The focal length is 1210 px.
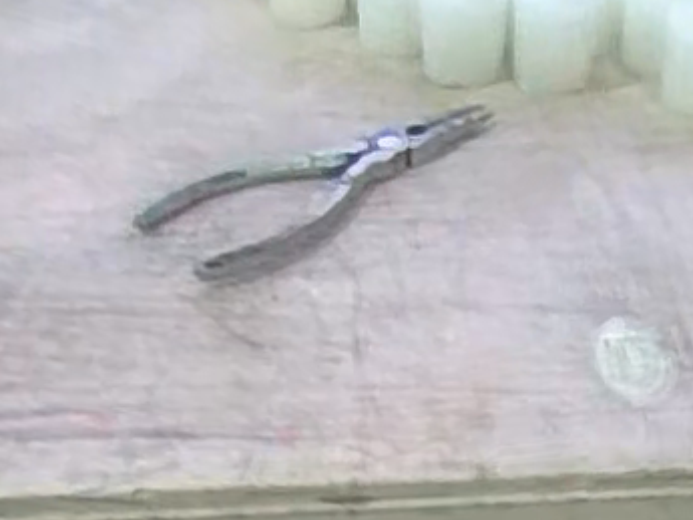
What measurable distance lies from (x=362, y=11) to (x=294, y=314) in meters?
0.207

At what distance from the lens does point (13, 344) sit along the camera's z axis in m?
0.397

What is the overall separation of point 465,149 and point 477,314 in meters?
0.097

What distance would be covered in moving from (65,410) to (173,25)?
0.248 metres

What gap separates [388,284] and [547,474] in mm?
92

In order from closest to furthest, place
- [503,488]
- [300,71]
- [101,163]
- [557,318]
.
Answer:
[503,488] < [557,318] < [101,163] < [300,71]

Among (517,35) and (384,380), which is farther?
(517,35)

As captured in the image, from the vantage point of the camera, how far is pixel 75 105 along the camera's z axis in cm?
51.7

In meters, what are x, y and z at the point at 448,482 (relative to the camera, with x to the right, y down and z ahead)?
(0.030, 0.065, 0.355)

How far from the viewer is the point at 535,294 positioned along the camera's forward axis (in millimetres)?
409

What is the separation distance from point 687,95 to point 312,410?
245 mm

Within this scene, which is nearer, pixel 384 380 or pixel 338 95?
pixel 384 380

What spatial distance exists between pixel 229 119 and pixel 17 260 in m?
0.109

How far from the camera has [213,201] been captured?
1.486ft

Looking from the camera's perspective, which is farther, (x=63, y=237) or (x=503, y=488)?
(x=63, y=237)

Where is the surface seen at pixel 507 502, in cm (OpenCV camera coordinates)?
(4.7, 7.1, 35.5)

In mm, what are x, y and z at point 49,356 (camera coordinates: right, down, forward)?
(-90, 29, 394)

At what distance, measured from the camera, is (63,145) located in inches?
19.29

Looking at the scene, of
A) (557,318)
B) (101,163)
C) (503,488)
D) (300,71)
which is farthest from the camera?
(300,71)

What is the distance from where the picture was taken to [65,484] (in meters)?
0.358

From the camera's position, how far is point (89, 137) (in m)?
0.496

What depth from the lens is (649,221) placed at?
0.444 m

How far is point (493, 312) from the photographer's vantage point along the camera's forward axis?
40.5cm
